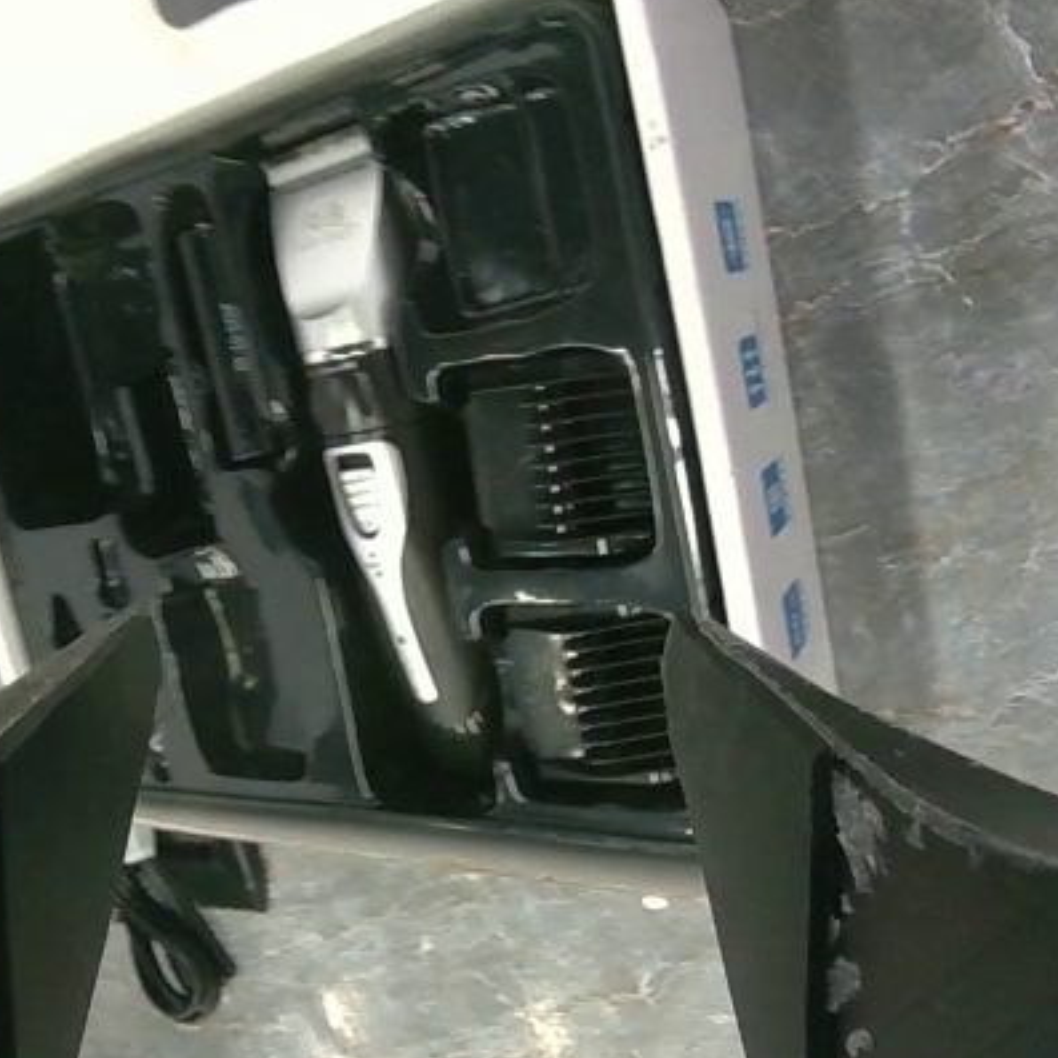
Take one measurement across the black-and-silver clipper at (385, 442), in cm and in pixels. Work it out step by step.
True size: about 17.3 cm
Edges: (316, 141), (461, 770)
Size in the image = sqrt((461 - 316)^2 + (770 - 141)^2) = 645 px
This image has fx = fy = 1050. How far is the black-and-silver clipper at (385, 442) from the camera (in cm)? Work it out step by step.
Depth = focal length * true size / size in the image = 1050 * 17.3 / 645 = 28.2 cm
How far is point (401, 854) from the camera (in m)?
0.29
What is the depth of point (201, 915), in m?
0.44
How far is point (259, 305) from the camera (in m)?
0.28
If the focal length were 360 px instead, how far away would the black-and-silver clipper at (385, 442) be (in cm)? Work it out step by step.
Depth = focal length * true size / size in the image = 360 * 17.3 / 645 = 9.7 cm
